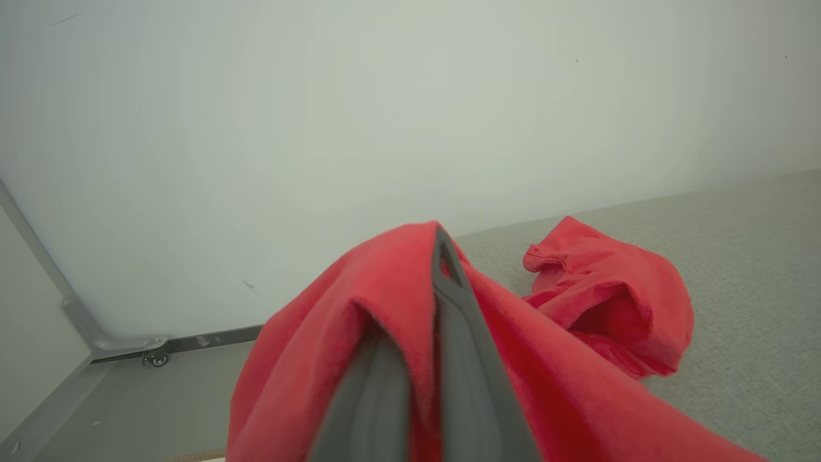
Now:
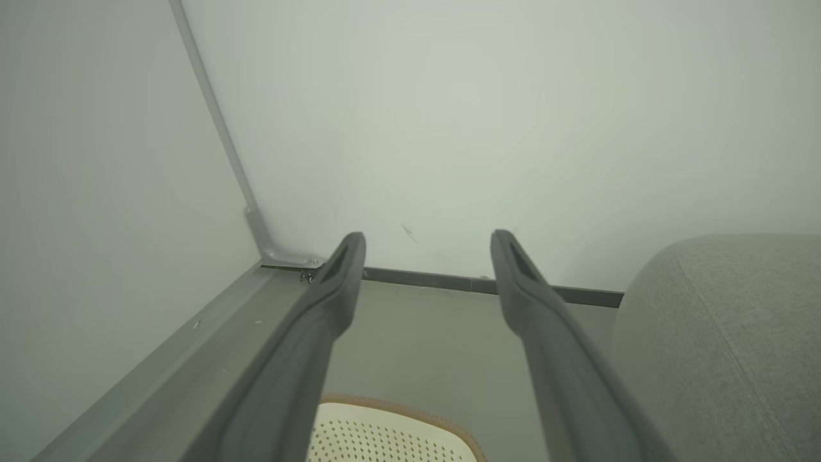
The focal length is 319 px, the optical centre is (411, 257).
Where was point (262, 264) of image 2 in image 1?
[93, 359]
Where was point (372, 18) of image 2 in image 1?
[161, 106]
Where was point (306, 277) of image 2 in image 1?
[149, 360]
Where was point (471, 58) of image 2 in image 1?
[259, 133]
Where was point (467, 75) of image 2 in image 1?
[260, 146]
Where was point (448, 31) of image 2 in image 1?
[233, 113]
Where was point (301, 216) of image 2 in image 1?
[130, 297]
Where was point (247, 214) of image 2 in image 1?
[65, 307]
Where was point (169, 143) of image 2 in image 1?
out of view
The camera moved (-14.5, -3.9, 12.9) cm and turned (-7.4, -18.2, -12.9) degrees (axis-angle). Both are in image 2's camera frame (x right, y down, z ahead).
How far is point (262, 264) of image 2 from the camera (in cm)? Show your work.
In image 1: (93, 359)
Lens distortion: too large to triangulate
Depth by eye ≈ 105.2 cm
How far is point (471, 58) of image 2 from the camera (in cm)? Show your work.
In image 1: (259, 133)
Lens distortion: small
Corrected for the turn = (259, 133) rotated by (7.4, 18.2, 12.9) degrees = (398, 76)
Shift in x = 398 − 471 = -73 px
Pixels from centre = 398 − 411 = -13 px
Depth = (focal length × move right − pixels from centre × move ahead) ÷ shift = (319 × (-14.5) − (-13) × 12.9) ÷ (-73) = (-4625.5 − (-167.7)) ÷ (-73) = -4457.8 ÷ (-73) = 61.1 cm
